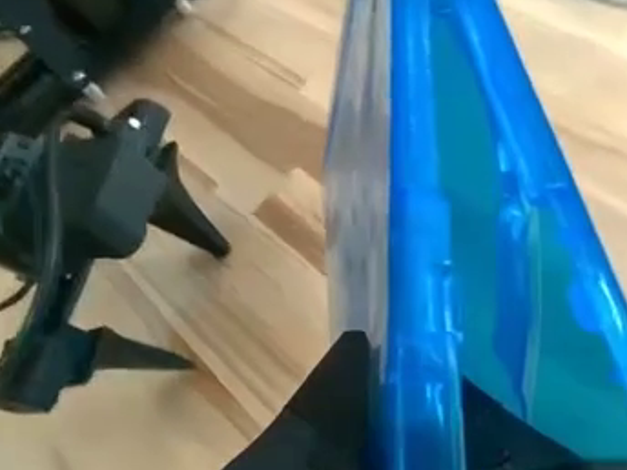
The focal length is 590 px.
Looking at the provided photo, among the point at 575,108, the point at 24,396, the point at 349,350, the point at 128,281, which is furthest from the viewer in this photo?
the point at 128,281

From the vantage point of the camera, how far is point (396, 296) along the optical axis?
7.8cm

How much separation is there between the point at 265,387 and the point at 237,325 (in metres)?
0.044

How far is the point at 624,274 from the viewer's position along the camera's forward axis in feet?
0.987

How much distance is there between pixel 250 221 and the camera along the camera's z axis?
392 mm

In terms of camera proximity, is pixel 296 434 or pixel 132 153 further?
pixel 132 153

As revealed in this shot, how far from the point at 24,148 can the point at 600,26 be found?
1.135 ft

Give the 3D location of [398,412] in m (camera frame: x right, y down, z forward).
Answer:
(0.010, 0.021, 0.067)

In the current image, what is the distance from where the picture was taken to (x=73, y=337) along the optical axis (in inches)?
10.91

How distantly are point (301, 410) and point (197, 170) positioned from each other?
0.371 m

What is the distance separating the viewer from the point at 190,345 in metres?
0.364

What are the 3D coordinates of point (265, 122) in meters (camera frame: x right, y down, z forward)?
(-0.034, -0.081, 0.428)

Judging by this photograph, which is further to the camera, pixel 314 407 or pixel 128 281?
pixel 128 281

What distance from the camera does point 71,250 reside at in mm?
266

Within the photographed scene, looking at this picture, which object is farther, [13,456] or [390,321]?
[13,456]

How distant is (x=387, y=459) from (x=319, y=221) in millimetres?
312

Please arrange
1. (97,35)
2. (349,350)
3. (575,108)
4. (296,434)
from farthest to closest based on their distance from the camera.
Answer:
(97,35)
(575,108)
(349,350)
(296,434)

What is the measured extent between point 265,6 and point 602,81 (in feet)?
0.877

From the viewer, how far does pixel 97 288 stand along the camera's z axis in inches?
16.04

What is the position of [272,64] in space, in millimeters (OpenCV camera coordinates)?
(-31, -130, 453)

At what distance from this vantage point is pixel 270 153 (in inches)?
16.27

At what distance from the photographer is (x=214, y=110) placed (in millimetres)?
450

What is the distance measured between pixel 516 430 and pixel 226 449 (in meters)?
0.287
